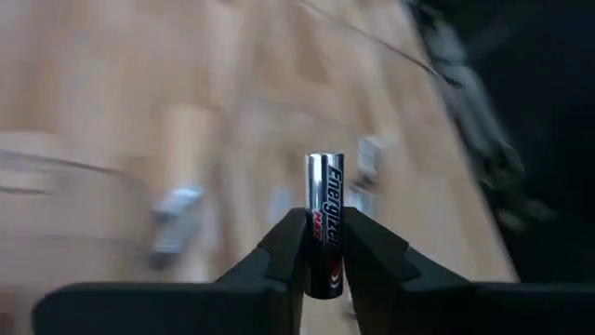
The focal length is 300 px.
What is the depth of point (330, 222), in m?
0.093
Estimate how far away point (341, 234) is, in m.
0.095
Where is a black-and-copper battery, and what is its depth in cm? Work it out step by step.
Pixel: (323, 288)
Edge pixels: (323, 299), (325, 153)
Size in the image = √((325 - 323)² + (299 - 153)²) = 146 px
Physical size ≈ 4.6 cm
Distance = focal length · physical size / size in the image = 300 · 4.6 / 146 = 9.5 cm
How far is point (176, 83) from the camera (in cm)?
28.8
